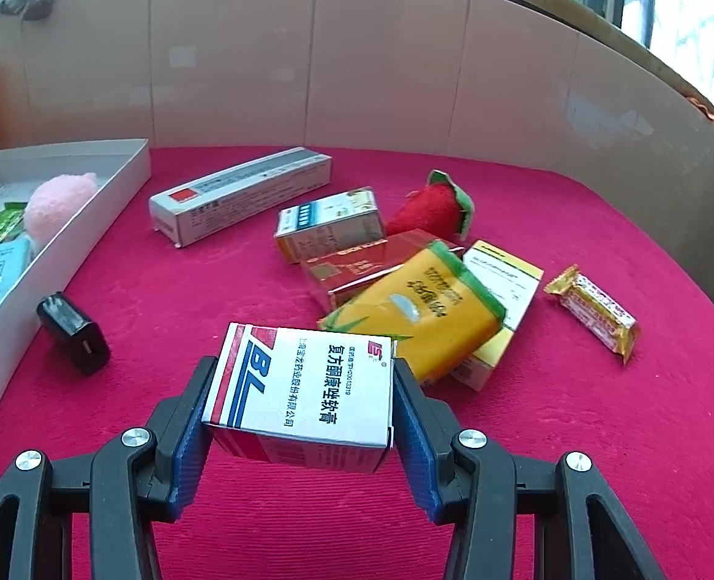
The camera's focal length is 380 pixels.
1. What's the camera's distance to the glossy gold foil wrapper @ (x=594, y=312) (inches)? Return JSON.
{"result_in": 9.1}
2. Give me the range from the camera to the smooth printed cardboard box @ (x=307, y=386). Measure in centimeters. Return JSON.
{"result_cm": 9.4}
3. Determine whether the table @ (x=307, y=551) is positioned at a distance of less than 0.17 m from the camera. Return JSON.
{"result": true}
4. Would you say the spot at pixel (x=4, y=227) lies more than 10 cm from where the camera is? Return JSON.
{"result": true}
